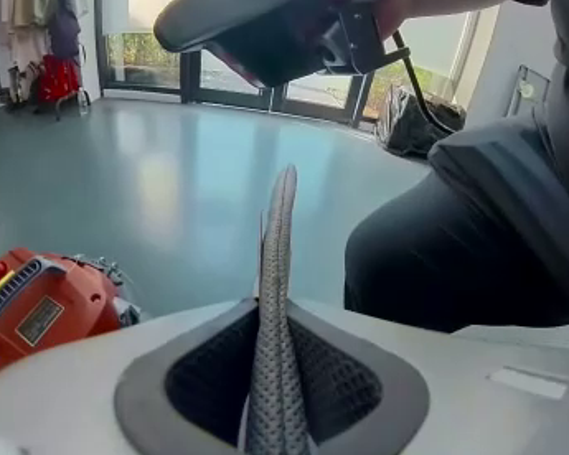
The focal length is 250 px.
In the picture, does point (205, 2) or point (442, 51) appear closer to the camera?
point (205, 2)

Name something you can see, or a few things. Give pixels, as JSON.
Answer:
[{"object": "thin grey dust bag", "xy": [279, 216]}]

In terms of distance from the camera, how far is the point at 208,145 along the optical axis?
151.5cm

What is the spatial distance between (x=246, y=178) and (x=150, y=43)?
1.69 meters

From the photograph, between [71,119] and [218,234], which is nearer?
[218,234]

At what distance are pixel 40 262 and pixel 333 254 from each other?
0.99 metres

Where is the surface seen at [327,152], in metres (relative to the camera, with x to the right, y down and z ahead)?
(0.317, -0.537, 1.736)

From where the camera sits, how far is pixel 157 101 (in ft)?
6.33

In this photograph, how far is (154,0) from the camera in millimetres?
1378

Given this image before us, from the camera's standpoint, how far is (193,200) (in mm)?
1133

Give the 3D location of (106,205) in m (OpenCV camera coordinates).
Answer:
(-0.803, -0.074, 0.968)

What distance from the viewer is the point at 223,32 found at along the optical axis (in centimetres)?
11.9

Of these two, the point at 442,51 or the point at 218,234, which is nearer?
the point at 218,234

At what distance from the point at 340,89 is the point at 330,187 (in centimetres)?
122.5

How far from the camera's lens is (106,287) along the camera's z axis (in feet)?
0.94

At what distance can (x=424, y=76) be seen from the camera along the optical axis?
1934mm

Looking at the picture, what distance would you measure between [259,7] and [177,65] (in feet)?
7.67

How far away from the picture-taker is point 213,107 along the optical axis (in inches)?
78.12
